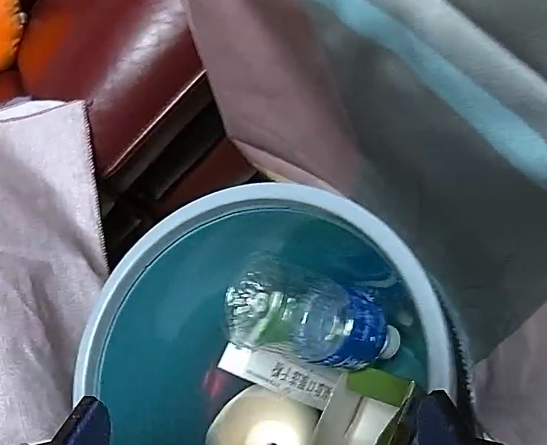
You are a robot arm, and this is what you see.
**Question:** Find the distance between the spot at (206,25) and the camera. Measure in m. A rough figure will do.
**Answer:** about 0.30 m

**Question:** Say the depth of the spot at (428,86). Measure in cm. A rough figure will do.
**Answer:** about 14 cm

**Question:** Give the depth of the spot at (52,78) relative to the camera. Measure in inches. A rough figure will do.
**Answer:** about 21 in

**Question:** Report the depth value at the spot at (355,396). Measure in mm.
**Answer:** about 336 mm

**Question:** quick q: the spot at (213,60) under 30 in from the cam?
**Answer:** yes

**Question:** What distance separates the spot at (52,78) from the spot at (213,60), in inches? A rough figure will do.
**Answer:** about 13 in

